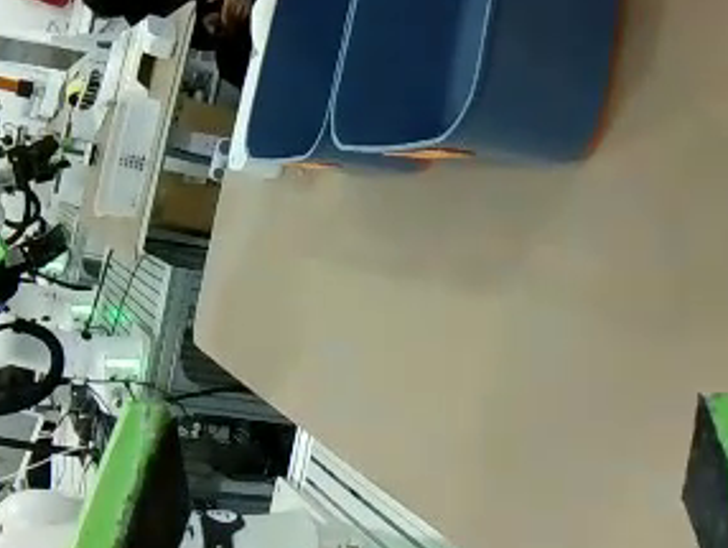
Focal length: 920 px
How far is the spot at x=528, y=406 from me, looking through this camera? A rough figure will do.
It's roughly 0.54 m from the lens.
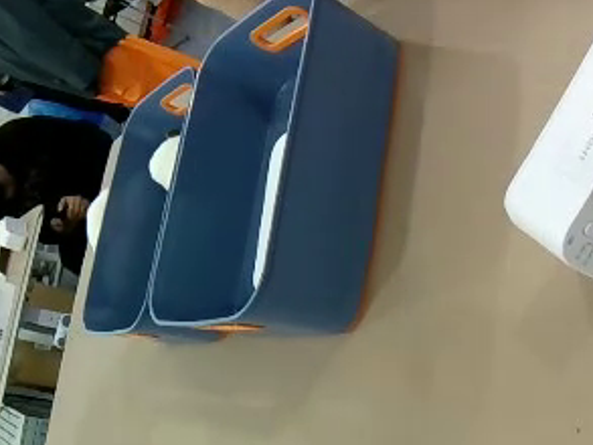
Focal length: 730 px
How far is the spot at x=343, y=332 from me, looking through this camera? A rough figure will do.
It's roughly 0.55 m from the lens.
